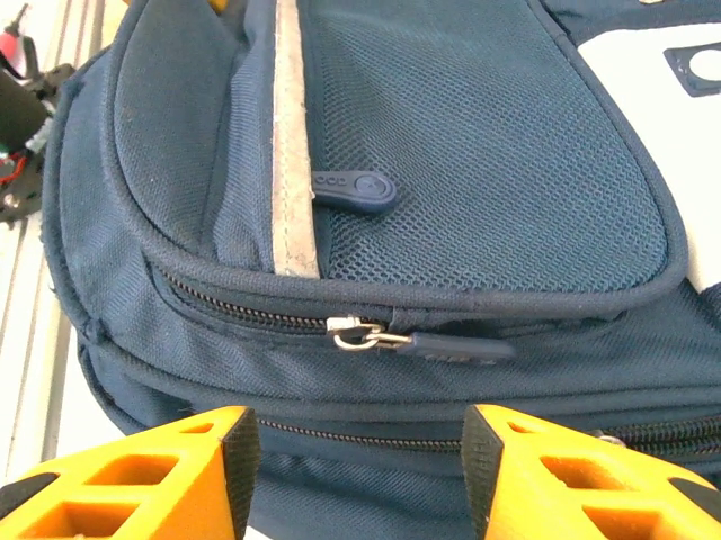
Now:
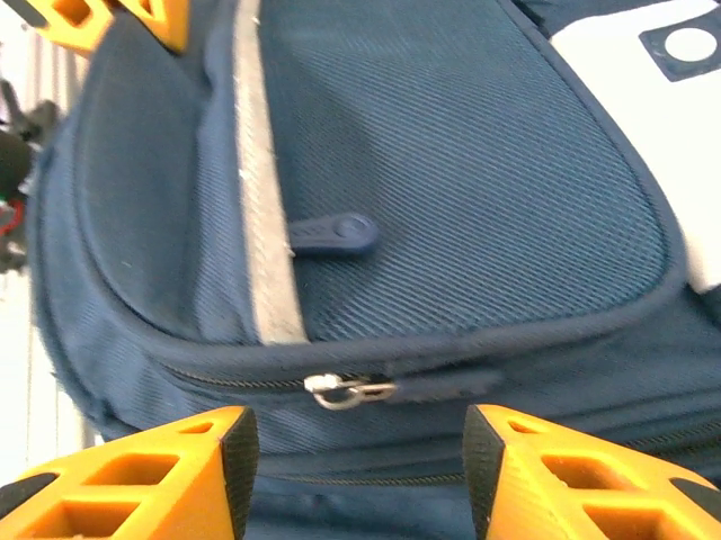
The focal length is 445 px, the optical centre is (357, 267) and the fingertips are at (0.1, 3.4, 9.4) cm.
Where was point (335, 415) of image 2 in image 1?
[332, 366]
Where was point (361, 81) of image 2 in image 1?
[392, 61]
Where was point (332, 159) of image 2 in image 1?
[358, 123]
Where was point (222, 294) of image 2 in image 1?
[242, 223]
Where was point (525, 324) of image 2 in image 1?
[529, 292]
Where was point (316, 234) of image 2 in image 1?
[336, 185]
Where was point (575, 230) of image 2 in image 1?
[583, 219]
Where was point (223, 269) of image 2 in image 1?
[245, 201]
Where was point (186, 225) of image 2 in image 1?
[212, 161]
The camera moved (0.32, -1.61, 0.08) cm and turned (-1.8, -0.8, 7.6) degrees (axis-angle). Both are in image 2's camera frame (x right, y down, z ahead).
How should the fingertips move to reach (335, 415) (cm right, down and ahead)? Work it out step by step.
In image 1: (332, 366)
Lens distortion: small
Without the rotation = (332, 366) rotated by (1.8, 0.8, -7.6) degrees = (351, 353)
Shift in y = 353 - 415 = -62 px
Pixels from centre = 353 - 267 = 86 px
Depth = (focal length * move down - pixels from centre * move ahead) / shift = (445 * (-1.61) - 86 * 0.08) / (-62) = (-716.45 - 6.88) / (-62) = -723.33 / (-62) = 11.7 cm
Right of the camera = (x - centre x) * depth / focal length = (335 - 357) * 11.7 / 445 = -0.6 cm
Down from the camera = (y - centre y) * depth / focal length = (415 - 267) * 11.7 / 445 = 3.9 cm
Offset = (right, down, depth) - fingertips = (-0.6, 3.9, 11.7) - (0.1, 3.4, 9.4) = (-0.7, 0.5, 2.3) cm
Between the fingers? no
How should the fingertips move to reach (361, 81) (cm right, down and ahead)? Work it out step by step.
In image 1: (392, 61)
Lens distortion: small
Without the rotation = (392, 61) rotated by (1.8, 0.8, -7.6) degrees = (370, 40)
Shift in y = 40 - 81 = -41 px
Pixels from centre = 40 - 267 = -227 px
Depth = (focal length * move down - pixels from centre * move ahead) / shift = (445 * (-1.61) - (-227) * 0.08) / (-41) = (-716.45 - (-18.16)) / (-41) = -698.29 / (-41) = 17.0 cm
Right of the camera = (x - centre x) * depth / focal length = (361 - 357) * 17.0 / 445 = 0.2 cm
Down from the camera = (y - centre y) * depth / focal length = (81 - 267) * 17.0 / 445 = -7.1 cm
Offset = (right, down, depth) - fingertips = (0.2, -7.1, 17.0) - (0.1, 3.4, 9.4) = (0.1, -10.5, 7.6) cm
Between the fingers? no
